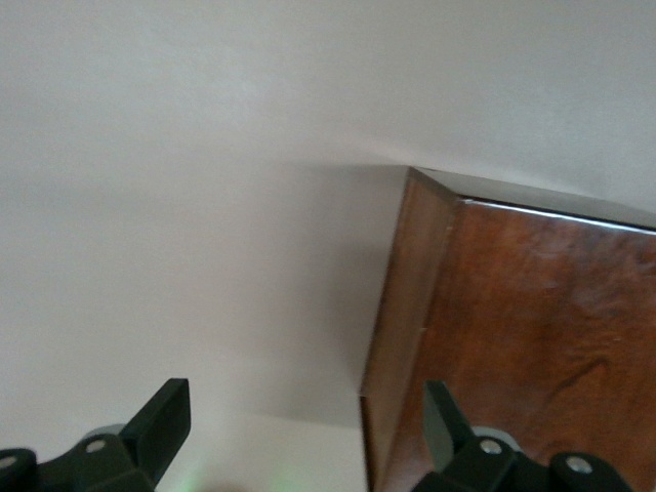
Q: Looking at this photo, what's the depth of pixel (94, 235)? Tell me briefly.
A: I'd estimate 53.2 centimetres.
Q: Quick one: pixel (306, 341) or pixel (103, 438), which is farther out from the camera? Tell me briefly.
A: I think pixel (306, 341).
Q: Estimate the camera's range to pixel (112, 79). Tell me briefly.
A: I'd estimate 47.3 centimetres.
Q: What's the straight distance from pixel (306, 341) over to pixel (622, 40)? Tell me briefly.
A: The distance is about 53.5 centimetres.
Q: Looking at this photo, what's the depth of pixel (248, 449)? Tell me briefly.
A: Estimated at 63.6 centimetres.
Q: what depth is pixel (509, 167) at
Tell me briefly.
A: It's roughly 49.3 centimetres from the lens.
